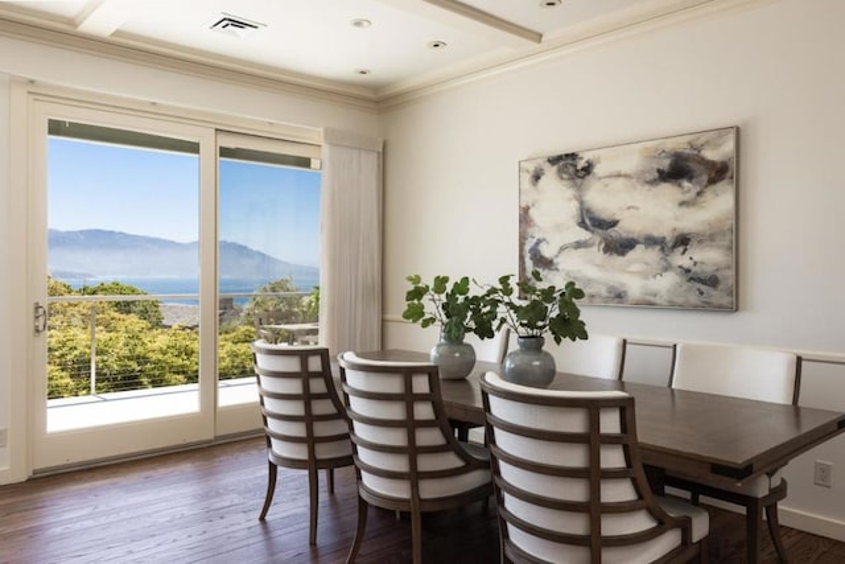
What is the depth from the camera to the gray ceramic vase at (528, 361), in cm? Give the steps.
Edges: (501, 364), (556, 364)
True span across the view ≈ 23.7 cm
Span in pixels = 556 - 501 = 55 px
Focal length ≈ 650 px
Distance from the camera = focal length * true span / span in pixels = 650 * 23.7 / 55 = 280.1 cm
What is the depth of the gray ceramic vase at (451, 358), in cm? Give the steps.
Edges: (430, 358), (476, 358)
True span across the view ≈ 21.9 cm
Span in pixels = 476 - 430 = 46 px
Distance from the camera = focal length * true span / span in pixels = 650 * 21.9 / 46 = 309.5 cm
